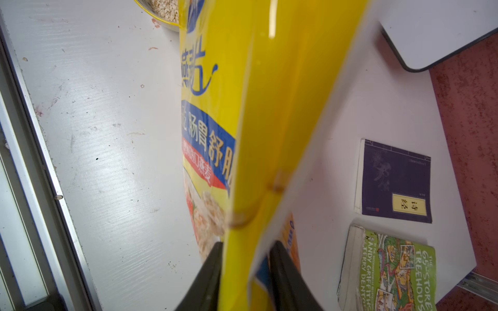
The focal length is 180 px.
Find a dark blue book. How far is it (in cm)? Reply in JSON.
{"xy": [393, 182], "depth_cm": 34.1}
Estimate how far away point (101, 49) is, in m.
0.22
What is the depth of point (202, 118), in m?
0.11
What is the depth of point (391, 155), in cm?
34.5
